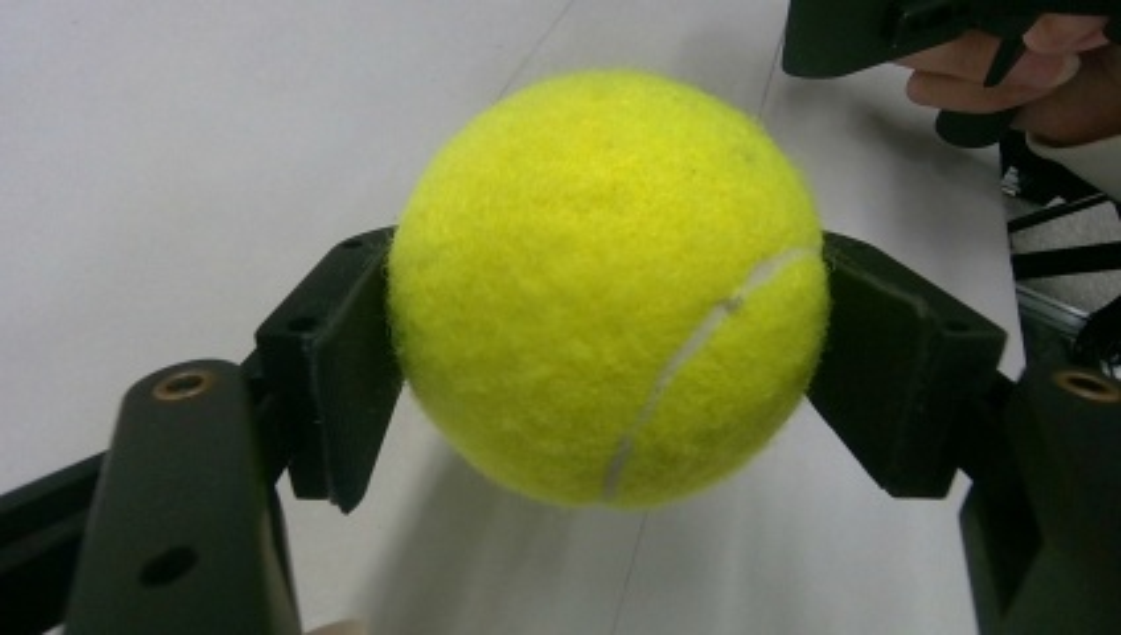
Can the hand, opened 10 cm, get around the yellow-green tennis ball @ column 609, row 302?
Answer: yep
Need depth of the yellow-green tennis ball @ column 609, row 302 from the camera. Tell me briefly.
Answer: Its depth is about 5.7 cm.
